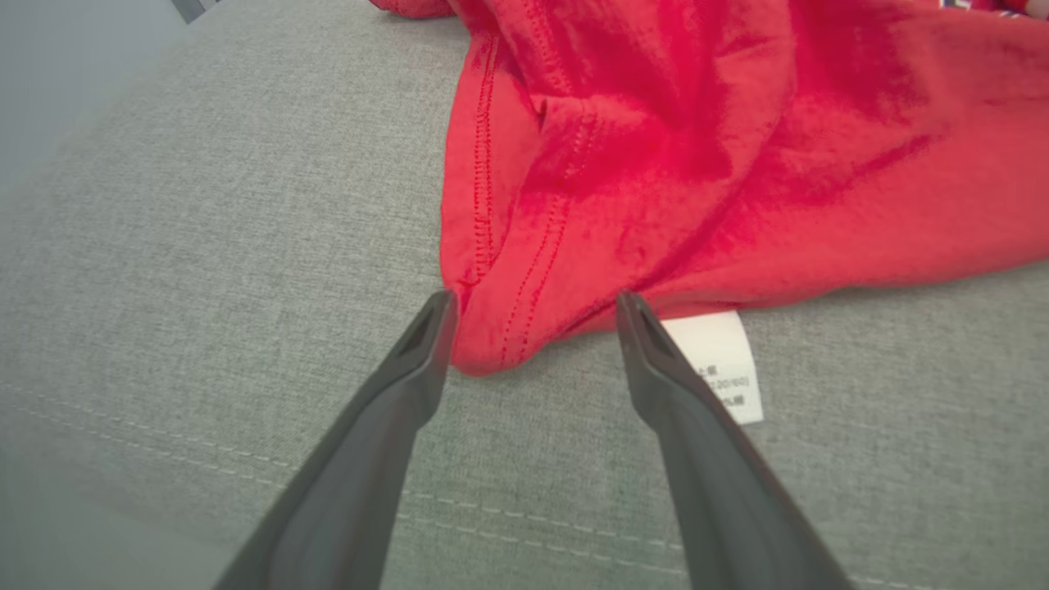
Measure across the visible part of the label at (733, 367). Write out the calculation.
True size ~ 2.9 cm
Edge pixels: (697, 316), (763, 409)
Size in the image = sqrt((763 - 697)**2 + (409 - 316)**2) = 114 px
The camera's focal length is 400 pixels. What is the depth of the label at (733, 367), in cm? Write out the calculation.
Depth = focal length * true size / size in the image = 400 * 2.9 / 114 = 10.2 cm
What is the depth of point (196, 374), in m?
0.122
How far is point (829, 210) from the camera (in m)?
0.120
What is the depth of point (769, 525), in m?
0.055
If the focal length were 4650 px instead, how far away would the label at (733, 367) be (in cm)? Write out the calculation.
Depth = focal length * true size / size in the image = 4650 * 2.9 / 114 = 118.3 cm
